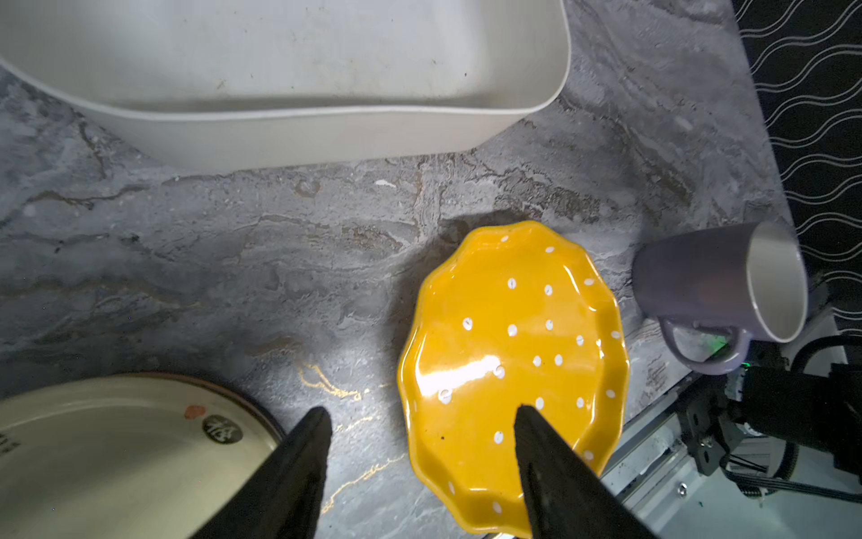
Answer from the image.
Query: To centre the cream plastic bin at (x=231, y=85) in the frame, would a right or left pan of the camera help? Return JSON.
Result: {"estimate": "left"}
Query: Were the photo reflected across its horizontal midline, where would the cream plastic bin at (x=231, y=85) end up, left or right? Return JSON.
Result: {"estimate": "left"}
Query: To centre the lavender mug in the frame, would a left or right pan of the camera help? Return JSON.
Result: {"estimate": "right"}
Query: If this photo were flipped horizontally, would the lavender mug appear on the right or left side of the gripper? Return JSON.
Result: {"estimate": "left"}
